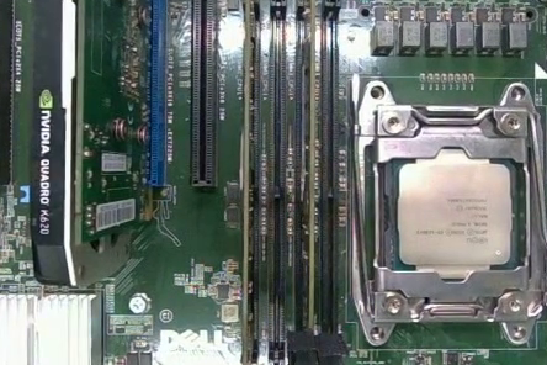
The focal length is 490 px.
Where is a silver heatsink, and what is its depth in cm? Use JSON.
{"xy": [33, 347], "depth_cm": 18.0}
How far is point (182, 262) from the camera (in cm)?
19.1
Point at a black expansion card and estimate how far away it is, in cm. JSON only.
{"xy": [51, 110], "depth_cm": 12.2}
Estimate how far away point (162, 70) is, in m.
0.19
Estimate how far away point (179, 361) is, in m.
0.19
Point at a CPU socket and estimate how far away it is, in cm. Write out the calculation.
Location: (456, 215)
Opposite edges: (452, 106), (452, 321)
Size in pixels = 321 - 106 = 215 px
Real size: about 8.3 cm
Depth = focal length * real size / size in pixels = 490 * 8.3 / 215 = 18.9 cm
